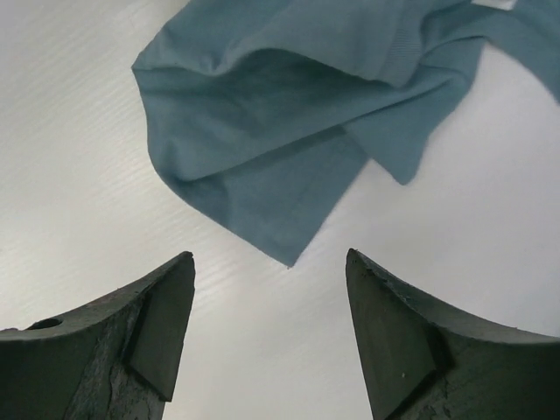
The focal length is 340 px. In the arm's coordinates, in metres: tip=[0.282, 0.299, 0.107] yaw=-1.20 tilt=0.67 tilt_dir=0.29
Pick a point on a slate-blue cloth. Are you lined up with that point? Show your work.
Slate-blue cloth: pixel (271, 96)
Where the gripper would land if lowered vertically: (264, 216)
Offset right in the image ~ 0.004 m
Offset up in the image ~ 0.078 m
Image right, in the arm's axes = (cos(yaw), sin(yaw)) = (cos(-1.20), sin(-1.20)) = (0.362, -0.932)
Image up, in the arm's axes = (-sin(yaw), cos(yaw)) = (0.932, 0.362)
Move = offset right * image right + offset up * image up = 0.004 * (0.362, -0.932) + 0.078 * (0.932, 0.362) = (0.074, 0.025) m
Target = tip + move = (0.282, 0.299) + (0.074, 0.025) = (0.356, 0.324) m
Distance to move = sqrt(0.074**2 + 0.025**2) = 0.078 m
Lined up (within 0.02 m)? 0.078 >= 0.02, so no
